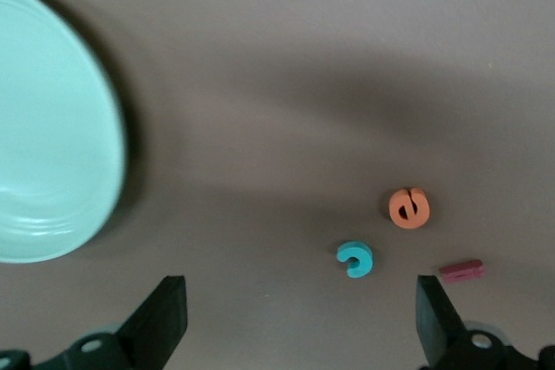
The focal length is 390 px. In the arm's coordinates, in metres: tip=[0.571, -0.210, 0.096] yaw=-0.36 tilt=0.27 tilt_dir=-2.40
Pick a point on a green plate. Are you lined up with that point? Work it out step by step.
Green plate: pixel (62, 126)
Spot straight below the gripper: (329, 180)
Error right in the picture ≈ -0.183 m
Error up in the picture ≈ 0.035 m
Picture right, in the arm's axes = (cos(yaw), sin(yaw)) = (cos(-0.36), sin(-0.36)) = (0.936, -0.352)
Picture up, in the arm's axes = (-sin(yaw), cos(yaw)) = (0.352, 0.936)
Move = error right × picture right + error up × picture up = -0.183 × (0.936, -0.352) + 0.035 × (0.352, 0.936) = (-0.159, 0.097) m
Goal = tip + move = (0.571, -0.210) + (-0.159, 0.097) = (0.412, -0.113) m
Distance to move = √((-0.159)² + 0.097²) = 0.186 m
Lined up (within 0.02 m)? 0.186 ≥ 0.02, so no
